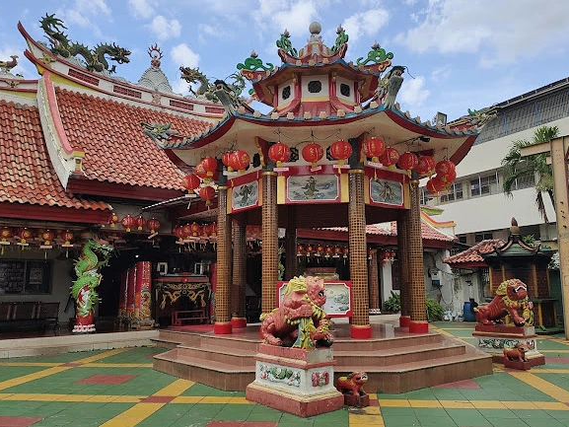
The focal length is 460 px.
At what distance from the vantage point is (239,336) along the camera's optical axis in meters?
9.51

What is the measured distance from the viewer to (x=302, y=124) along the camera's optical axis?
29.0 ft

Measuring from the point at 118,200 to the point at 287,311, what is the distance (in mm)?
9128

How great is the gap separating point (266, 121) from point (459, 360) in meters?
5.77

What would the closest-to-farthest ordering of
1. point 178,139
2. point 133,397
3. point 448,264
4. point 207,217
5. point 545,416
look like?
1. point 545,416
2. point 133,397
3. point 178,139
4. point 207,217
5. point 448,264

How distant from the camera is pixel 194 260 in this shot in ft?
55.0

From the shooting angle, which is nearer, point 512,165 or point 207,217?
point 207,217

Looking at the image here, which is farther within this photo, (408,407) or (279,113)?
(279,113)

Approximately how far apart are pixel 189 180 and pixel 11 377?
5515 millimetres

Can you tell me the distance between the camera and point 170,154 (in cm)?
1168

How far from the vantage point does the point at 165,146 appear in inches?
438

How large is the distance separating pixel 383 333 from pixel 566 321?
26.2 feet

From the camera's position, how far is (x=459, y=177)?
31.3 m

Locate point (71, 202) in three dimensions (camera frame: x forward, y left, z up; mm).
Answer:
(12496, 5752, 294)

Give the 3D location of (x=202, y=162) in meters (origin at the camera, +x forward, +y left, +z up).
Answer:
(10.71, 1.91, 1.20)

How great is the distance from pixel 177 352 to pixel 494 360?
698 centimetres

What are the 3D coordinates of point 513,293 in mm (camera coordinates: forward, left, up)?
(9871, -5029, -1755)

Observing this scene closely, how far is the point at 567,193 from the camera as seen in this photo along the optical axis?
14.4 m

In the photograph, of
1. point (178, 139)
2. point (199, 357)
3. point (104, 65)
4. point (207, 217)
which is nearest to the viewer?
point (199, 357)

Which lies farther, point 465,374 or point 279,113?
point 279,113

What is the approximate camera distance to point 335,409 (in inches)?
253

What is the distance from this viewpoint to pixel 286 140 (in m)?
9.82

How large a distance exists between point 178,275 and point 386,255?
9.52 metres
